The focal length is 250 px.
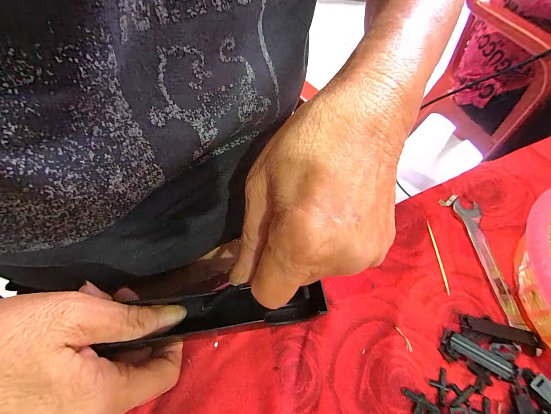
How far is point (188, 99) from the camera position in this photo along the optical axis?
0.15m

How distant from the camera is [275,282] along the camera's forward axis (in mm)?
119

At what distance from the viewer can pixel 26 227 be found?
125 mm

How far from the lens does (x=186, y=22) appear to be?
0.13 m

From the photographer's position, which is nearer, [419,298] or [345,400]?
[345,400]

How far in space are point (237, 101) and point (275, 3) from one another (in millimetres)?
66

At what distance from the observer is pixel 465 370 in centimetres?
16.6

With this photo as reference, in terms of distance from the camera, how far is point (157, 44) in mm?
129

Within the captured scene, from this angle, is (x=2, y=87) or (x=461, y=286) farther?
(x=461, y=286)

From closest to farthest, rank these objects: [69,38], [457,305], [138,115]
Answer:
[69,38] < [138,115] < [457,305]

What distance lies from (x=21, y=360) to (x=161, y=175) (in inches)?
4.07

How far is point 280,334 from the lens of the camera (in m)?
0.18

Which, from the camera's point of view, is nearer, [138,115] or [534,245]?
[138,115]

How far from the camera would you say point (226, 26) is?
0.14m

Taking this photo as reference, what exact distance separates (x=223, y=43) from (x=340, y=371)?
0.722 feet

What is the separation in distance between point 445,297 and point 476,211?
0.09 m

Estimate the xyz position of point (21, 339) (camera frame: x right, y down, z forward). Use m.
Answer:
(-0.109, 0.057, 0.109)

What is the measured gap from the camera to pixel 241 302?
0.20 metres

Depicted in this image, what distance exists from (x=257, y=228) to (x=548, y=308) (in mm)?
182

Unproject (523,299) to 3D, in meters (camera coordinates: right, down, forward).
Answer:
(0.172, 0.064, 0.176)

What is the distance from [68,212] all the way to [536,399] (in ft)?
0.94

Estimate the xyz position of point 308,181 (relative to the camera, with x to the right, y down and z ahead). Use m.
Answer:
(0.015, -0.011, 0.112)

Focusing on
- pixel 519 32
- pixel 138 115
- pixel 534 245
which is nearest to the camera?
pixel 138 115
